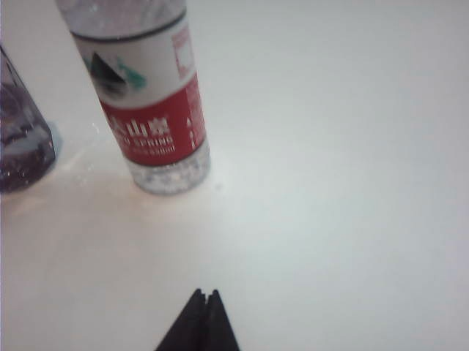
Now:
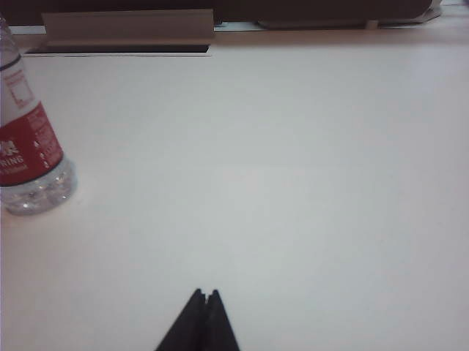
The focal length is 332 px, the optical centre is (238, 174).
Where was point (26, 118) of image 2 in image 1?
[184, 89]
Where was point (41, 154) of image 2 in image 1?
[190, 133]
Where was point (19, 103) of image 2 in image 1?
[181, 71]
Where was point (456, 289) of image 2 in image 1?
out of view
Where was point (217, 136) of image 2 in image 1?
[371, 116]
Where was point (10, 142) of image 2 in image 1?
[163, 119]
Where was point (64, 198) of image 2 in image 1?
[200, 180]
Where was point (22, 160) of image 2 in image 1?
[171, 139]
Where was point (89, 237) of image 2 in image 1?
[236, 240]
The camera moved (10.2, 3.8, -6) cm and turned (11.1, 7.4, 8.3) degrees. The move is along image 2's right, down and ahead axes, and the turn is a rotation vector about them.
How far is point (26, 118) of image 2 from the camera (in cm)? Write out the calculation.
In image 1: (184, 89)
Lens distortion: small
Corrected for the turn = (184, 89) rotated by (-11.1, -7.4, -8.3) degrees = (134, 165)
Shift in x = 134 - 26 = 108 px
Pixels from centre = 134 - 238 = -104 px
Depth = (focal length * move right - pixels from centre * move ahead) / shift = (332 * 10.2 - (-104) * (-6)) / 108 = (3386.4 - 624) / 108 = 2762.4 / 108 = 25.6 cm
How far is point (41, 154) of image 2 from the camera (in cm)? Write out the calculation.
In image 1: (190, 133)
Lens distortion: small
Corrected for the turn = (190, 133) rotated by (-11.1, -7.4, -8.3) degrees = (144, 208)
Shift in x = 144 - 41 = 103 px
Pixels from centre = 144 - 238 = -94 px
Depth = (focal length * move right - pixels from centre * move ahead) / shift = (332 * 10.2 - (-94) * (-6)) / 103 = (3386.4 - 564) / 103 = 2822.4 / 103 = 27.4 cm
